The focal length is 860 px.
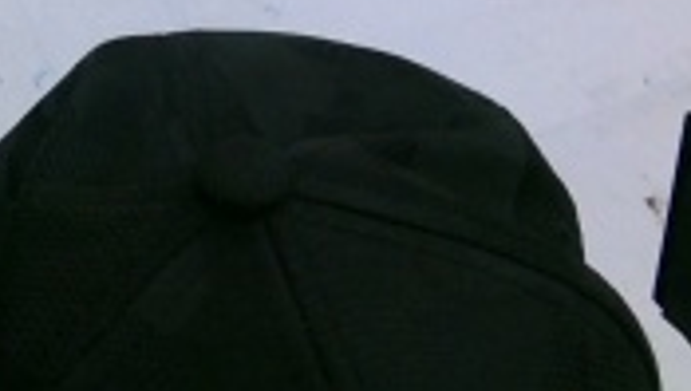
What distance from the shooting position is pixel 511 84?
0.333m

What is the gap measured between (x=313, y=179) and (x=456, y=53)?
0.670 ft

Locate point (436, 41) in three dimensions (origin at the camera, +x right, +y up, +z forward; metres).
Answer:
(0.034, 0.060, 0.339)

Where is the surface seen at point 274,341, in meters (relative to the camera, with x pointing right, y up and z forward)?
(-0.011, -0.021, 0.128)

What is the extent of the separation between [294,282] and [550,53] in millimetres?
242

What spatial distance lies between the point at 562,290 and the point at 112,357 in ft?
0.231

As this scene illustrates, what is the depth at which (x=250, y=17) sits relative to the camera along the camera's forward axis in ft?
1.075

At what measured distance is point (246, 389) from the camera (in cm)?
12.4

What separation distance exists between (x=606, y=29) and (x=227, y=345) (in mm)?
279

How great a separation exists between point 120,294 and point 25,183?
0.027 m

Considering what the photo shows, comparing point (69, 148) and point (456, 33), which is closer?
point (69, 148)

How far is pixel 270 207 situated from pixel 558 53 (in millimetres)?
238

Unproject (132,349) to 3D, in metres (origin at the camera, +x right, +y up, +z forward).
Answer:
(-0.031, -0.022, 0.125)

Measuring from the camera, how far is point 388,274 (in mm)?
138

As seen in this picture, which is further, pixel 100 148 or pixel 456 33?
pixel 456 33

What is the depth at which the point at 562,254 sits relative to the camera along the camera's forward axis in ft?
0.484

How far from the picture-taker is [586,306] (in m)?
0.143

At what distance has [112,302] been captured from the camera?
5.04 inches

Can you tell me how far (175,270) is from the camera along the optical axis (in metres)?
0.131

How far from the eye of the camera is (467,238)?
0.484ft
